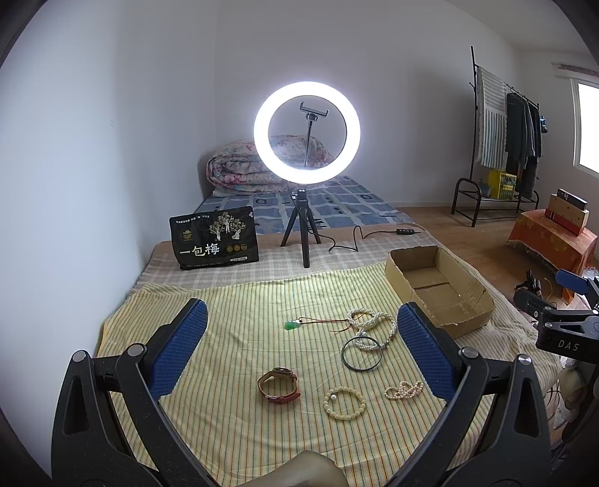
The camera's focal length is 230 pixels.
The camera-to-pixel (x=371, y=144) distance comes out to 175.5 cm.
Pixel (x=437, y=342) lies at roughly 7.1 cm from the camera.
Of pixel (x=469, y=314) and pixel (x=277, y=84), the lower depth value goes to pixel (x=469, y=314).
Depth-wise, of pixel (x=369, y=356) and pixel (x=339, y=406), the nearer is pixel (x=339, y=406).
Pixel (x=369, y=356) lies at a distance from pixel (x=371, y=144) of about 178.4 cm.
